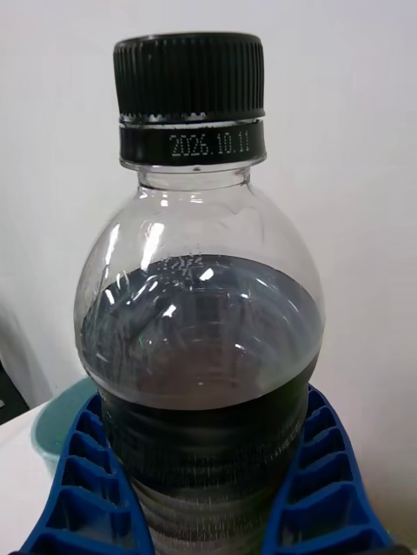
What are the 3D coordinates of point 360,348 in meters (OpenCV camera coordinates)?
(0.186, 0.082, 0.407)

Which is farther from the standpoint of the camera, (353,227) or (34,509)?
(34,509)

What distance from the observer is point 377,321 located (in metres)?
0.384

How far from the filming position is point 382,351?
15.60 inches

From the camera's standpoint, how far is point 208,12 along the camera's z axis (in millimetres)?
352

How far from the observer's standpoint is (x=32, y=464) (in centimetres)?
62.1

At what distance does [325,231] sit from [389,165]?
90 mm

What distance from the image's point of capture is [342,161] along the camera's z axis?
0.336 metres

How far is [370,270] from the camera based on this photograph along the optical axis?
36.5 cm

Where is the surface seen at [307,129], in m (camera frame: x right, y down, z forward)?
(0.104, -0.152, 0.341)

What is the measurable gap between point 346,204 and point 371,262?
0.223ft

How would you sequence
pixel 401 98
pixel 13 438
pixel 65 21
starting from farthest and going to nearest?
pixel 13 438, pixel 65 21, pixel 401 98

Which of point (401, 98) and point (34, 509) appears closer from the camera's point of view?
point (401, 98)

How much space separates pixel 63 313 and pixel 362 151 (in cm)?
68.2

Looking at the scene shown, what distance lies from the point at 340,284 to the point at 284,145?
0.166m

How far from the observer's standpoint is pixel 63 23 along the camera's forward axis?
1.498ft

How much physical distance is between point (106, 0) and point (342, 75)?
305 mm

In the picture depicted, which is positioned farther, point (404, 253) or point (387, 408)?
point (387, 408)

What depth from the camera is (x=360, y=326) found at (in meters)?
0.396

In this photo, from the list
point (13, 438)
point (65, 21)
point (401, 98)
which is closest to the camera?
point (401, 98)

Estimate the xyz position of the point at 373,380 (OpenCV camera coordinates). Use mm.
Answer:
(208, 123, 417)

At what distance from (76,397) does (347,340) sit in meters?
0.329

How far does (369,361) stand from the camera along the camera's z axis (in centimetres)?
40.8
